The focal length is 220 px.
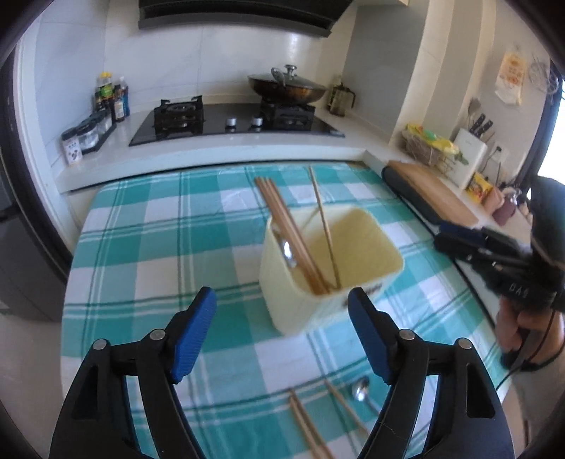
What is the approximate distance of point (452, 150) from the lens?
62.9 cm

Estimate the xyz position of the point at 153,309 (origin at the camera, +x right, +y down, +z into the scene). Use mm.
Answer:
(-191, 114, 274)

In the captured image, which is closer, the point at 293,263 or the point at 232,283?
the point at 293,263

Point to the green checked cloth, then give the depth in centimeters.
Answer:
(159, 240), 36.5 centimeters

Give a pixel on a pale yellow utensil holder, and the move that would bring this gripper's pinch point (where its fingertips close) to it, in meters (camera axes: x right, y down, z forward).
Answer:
(300,314), offset (0.022, 0.055, 0.099)

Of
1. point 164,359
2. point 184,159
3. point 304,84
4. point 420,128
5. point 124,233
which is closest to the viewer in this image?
point 164,359

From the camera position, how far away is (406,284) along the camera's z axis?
1.257ft

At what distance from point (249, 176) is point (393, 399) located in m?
0.56

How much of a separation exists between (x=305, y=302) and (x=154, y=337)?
0.15 m

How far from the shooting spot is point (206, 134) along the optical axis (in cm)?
58.2

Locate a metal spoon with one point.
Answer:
(288,251)

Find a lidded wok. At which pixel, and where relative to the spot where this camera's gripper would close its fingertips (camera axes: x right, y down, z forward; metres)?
(286, 88), offset (0.020, -0.533, 0.500)

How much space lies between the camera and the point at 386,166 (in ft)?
2.04

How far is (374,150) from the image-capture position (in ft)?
2.35

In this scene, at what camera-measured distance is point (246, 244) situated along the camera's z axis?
1.296ft

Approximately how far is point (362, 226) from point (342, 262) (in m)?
0.07

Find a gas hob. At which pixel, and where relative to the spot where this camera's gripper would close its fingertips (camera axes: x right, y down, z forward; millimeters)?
(233, 120), offset (-150, -395, 487)

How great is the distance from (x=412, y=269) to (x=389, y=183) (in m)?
0.31

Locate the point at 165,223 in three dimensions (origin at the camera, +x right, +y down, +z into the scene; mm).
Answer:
(-233, -21, 396)

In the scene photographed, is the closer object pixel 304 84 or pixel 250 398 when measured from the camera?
pixel 250 398

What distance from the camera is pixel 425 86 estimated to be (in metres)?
0.64

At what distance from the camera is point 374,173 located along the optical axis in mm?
697
